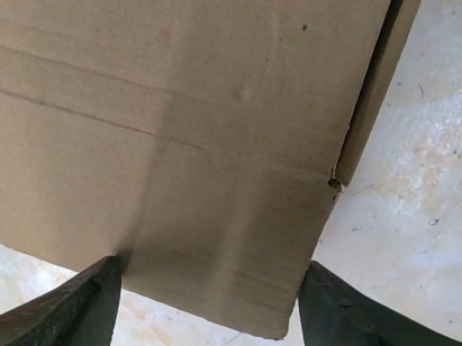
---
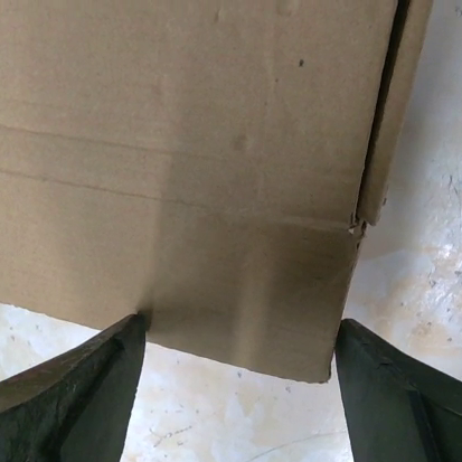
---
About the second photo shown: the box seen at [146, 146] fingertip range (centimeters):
6.6
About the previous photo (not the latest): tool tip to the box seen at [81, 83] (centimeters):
7.0
